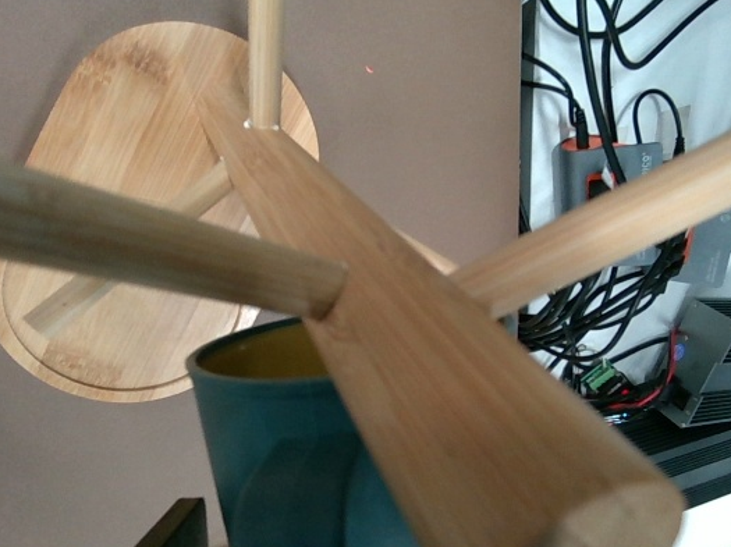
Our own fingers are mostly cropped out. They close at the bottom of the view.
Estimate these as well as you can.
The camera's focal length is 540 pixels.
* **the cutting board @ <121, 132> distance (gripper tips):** 22.0 cm.
